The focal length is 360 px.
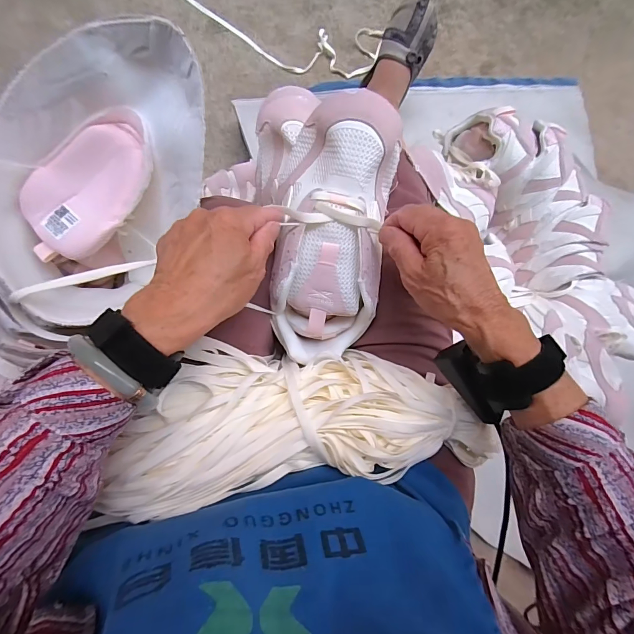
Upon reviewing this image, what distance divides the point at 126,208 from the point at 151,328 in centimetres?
13.6

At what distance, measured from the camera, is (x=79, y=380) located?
0.662ft

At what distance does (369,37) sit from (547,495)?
0.861 m

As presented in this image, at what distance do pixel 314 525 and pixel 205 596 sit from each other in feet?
0.264

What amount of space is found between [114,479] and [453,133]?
715 millimetres

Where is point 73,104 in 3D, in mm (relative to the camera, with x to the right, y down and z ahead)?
(-188, -163, 279)

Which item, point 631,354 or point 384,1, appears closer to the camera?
point 631,354

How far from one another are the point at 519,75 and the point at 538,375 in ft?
2.832

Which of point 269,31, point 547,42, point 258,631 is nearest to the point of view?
point 258,631

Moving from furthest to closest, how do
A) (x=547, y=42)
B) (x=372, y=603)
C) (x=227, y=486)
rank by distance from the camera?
(x=547, y=42) > (x=227, y=486) > (x=372, y=603)

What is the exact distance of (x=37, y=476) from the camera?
7.48 inches

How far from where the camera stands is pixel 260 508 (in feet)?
0.824

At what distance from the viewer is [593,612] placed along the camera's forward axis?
22.0cm

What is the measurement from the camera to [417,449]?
0.326 m

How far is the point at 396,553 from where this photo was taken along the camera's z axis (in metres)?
0.239

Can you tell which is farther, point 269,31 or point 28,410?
point 269,31

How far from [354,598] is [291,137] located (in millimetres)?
372

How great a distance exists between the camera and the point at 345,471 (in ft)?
1.025

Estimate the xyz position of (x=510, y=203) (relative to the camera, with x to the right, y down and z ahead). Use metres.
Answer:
(0.342, -0.200, 0.640)

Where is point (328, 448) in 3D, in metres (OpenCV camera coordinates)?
(0.010, 0.114, 0.314)

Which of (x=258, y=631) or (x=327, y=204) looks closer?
(x=258, y=631)

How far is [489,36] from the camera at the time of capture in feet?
2.584

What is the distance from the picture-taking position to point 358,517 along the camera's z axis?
25.4 centimetres
